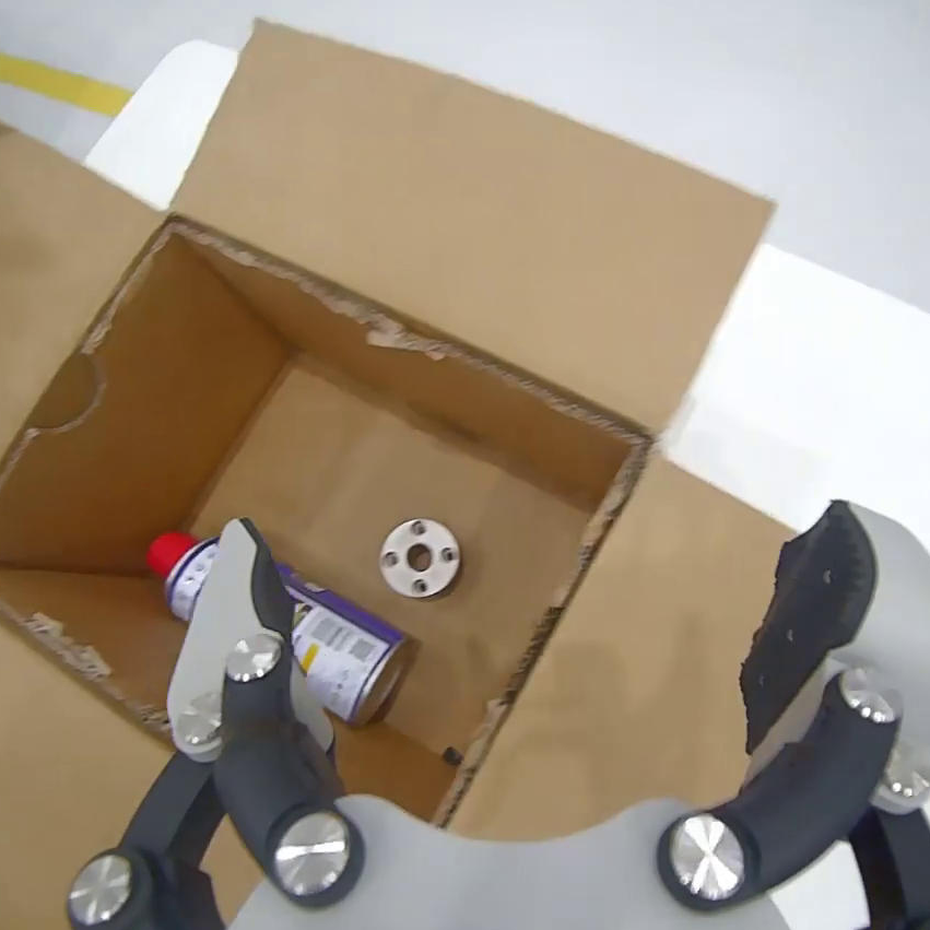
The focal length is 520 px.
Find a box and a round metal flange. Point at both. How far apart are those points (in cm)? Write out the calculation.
Box: at (403, 293), depth ~ 26.0 cm
Round metal flange: at (418, 562), depth ~ 38.3 cm
Offset in the image plane ~ 15.2 cm
Depth offset = 38.3 - 26.0 = 12.3 cm
Total distance = sqrt(offset in the image plane**2 + depth offset**2) = sqrt(15.2**2 + 12.3**2) = 19.6 cm
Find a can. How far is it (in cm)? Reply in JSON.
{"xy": [350, 654], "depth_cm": 32.3}
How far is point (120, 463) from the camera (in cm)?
33.2
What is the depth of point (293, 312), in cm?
33.8
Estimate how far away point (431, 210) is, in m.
0.258
